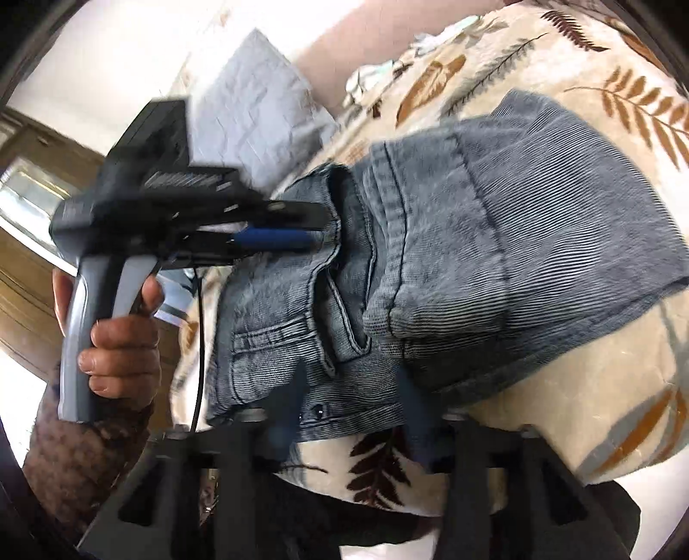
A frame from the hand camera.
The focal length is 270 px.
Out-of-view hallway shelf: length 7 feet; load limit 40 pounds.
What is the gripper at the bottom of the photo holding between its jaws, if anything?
Nothing between its jaws
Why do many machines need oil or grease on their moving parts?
Oil or grease reduces friction, so the parts move smoothly and wear out more slowly.
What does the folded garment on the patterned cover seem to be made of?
It seems to be made of grey denim.
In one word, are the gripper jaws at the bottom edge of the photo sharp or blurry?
Blurry
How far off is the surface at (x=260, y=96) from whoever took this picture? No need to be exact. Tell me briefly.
Roughly 16 inches.
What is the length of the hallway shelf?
7 feet
